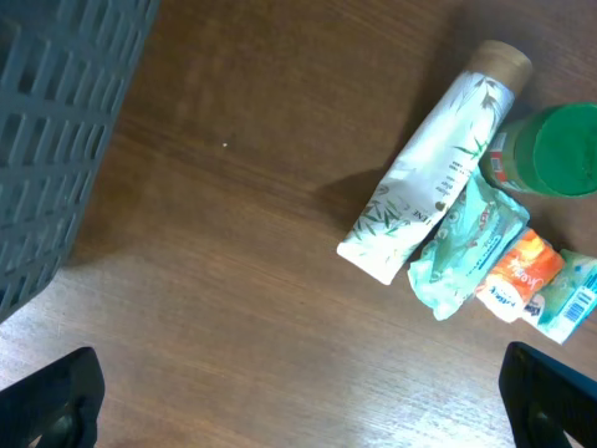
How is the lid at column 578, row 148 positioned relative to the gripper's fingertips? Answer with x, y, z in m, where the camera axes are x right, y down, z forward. (0.193, -0.087, 0.185)
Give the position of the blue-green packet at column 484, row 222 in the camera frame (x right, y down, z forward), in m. (0.147, -0.002, 0.329)
